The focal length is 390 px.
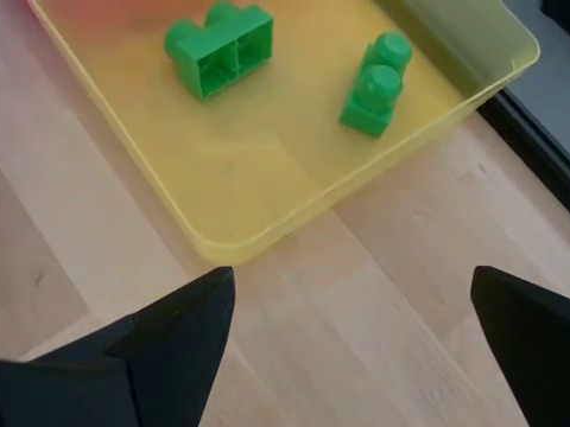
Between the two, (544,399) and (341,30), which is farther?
(341,30)

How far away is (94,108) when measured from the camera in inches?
9.34

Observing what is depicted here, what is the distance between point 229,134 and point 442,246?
0.154 metres

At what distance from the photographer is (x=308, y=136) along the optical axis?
0.839 feet

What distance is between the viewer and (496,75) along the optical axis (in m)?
0.265

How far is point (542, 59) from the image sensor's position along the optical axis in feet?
5.534

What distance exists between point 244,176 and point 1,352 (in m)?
0.144

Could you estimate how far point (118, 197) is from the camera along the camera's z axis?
0.219 metres

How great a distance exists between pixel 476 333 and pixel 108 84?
0.272 meters

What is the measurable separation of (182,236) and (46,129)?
9.9 centimetres

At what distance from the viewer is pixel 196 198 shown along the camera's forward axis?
8.89 inches

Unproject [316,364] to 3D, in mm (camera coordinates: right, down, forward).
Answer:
(17, 80, 202)

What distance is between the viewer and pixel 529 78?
1618 millimetres

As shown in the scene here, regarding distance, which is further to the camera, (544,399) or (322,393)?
(322,393)

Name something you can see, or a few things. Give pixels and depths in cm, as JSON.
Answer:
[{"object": "yellow tray", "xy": [445, 88], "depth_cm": 29.3}]

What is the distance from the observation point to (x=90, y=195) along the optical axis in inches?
8.54

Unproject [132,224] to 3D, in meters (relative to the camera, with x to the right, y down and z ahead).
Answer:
(-0.082, 0.006, 0.214)
